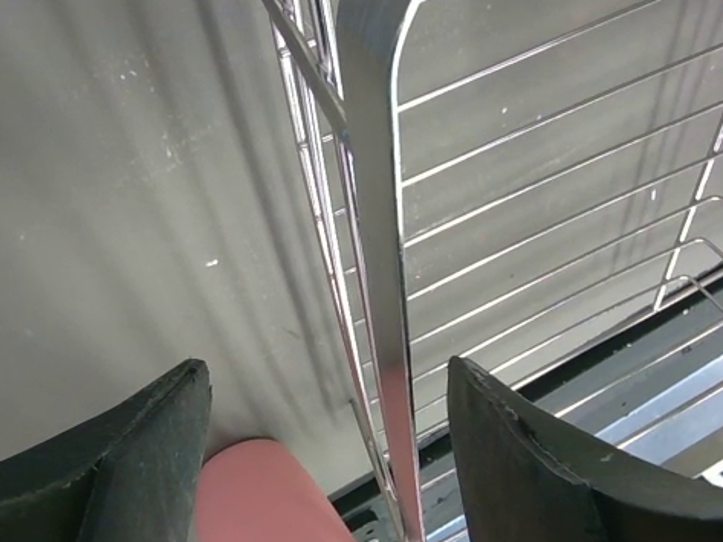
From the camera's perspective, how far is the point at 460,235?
11.07 inches

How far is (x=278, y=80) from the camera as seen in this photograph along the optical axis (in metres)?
0.188

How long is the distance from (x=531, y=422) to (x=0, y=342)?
0.180 metres

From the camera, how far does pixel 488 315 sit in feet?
1.111

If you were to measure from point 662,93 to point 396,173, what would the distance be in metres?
0.256

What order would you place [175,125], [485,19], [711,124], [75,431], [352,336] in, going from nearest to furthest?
[75,431] → [175,125] → [485,19] → [352,336] → [711,124]

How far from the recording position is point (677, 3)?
0.838 ft

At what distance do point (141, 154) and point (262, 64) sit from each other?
0.151 feet

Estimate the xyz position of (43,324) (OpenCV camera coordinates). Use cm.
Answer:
(-11.1, 1.9, 20.0)

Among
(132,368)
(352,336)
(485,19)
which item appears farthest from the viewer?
(352,336)

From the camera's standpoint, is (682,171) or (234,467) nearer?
(234,467)

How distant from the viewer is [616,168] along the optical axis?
0.308 metres

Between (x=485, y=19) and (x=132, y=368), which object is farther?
(x=132, y=368)

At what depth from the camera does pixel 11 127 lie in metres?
0.157

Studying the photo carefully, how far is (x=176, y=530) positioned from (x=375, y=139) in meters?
0.086

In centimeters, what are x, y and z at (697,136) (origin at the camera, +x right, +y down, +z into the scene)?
(17.6, -7.0, 32.5)

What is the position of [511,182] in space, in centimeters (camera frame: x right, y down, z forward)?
(6.7, -4.0, 27.5)

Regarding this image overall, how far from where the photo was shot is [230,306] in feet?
0.782

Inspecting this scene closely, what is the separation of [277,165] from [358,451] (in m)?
0.217

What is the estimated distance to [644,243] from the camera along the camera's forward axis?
0.371 m

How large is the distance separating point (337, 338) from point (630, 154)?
6.77 inches

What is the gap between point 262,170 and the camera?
0.206 meters

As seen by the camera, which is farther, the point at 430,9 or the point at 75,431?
the point at 430,9
